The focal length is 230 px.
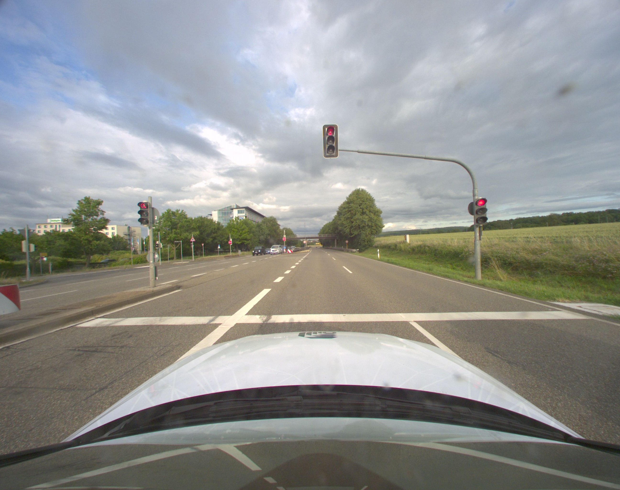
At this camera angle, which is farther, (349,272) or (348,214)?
(348,214)

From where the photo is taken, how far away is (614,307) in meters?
5.50

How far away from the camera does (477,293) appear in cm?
695

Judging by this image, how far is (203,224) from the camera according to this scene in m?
58.0

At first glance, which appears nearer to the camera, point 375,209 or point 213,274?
point 213,274

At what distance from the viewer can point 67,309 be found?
5.61 meters

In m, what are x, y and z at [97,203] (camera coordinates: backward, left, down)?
(-42.83, 39.97, -7.30)

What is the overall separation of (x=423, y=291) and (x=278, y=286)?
5.02 m

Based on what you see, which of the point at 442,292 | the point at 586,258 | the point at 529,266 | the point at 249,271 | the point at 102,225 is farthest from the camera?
the point at 102,225

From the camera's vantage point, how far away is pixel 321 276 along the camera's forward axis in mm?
11191

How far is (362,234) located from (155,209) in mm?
40596

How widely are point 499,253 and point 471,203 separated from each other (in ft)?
15.6

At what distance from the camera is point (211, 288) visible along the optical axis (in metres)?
8.64

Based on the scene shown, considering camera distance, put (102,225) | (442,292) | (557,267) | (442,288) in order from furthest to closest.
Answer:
(102,225), (557,267), (442,288), (442,292)

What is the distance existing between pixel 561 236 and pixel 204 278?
23.9 metres

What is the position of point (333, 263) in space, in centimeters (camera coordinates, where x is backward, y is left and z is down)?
(-1894, -158, 163)

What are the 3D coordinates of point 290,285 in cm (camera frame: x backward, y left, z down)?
(-895, 92, 158)

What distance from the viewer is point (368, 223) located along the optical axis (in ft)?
152

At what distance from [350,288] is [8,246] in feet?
218

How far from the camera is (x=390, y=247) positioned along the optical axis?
3268cm

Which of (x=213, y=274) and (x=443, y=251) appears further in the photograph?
(x=443, y=251)

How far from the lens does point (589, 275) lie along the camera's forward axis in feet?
27.9

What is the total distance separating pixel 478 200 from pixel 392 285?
5.48 metres
